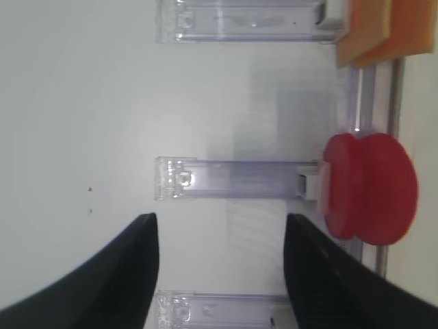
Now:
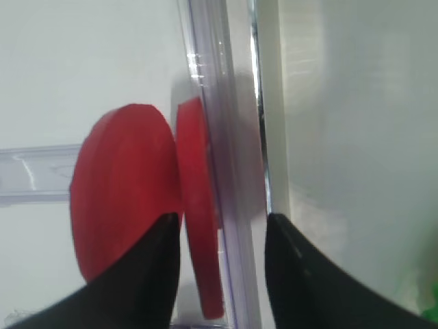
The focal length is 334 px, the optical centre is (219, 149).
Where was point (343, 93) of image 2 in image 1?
[424, 143]
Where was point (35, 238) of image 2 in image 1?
[203, 227]
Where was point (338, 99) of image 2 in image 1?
[421, 146]
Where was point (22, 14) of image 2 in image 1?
[245, 80]
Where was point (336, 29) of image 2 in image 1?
[423, 110]
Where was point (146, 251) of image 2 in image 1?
on the gripper
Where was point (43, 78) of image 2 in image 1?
[247, 118]
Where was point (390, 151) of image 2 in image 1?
out of view
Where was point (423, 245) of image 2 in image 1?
out of view
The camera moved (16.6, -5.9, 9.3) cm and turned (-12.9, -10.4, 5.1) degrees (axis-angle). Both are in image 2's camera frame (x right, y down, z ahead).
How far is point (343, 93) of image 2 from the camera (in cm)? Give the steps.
In image 1: (424, 143)
Lens distortion: small
With the camera's turn undone = (424, 143) rotated by (12.9, 10.4, -5.1) degrees = (525, 34)
Parallax in x = 525 - 343 = 182 px
Pixels from centre = 525 - 219 = 306 px
Depth = (focal length · move right - pixels from centre · move ahead) / parallax = (334 · 16.6 - 306 · 9.3) / 182 = (5544.4 - 2845.8) / 182 = 2698.6 / 182 = 14.8 cm
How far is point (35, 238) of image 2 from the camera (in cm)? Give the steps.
In image 1: (203, 227)
Lens distortion: small
With the camera's turn undone = (203, 227) rotated by (12.9, 10.4, -5.1) degrees = (267, 149)
Parallax in x = 267 - 35 = 232 px
Pixels from centre = 267 - 219 = 48 px
Depth = (focal length · move right - pixels from centre · move ahead) / parallax = (334 · 16.6 - 48 · 9.3) / 232 = (5544.4 - 446.4) / 232 = 5098 / 232 = 22.0 cm
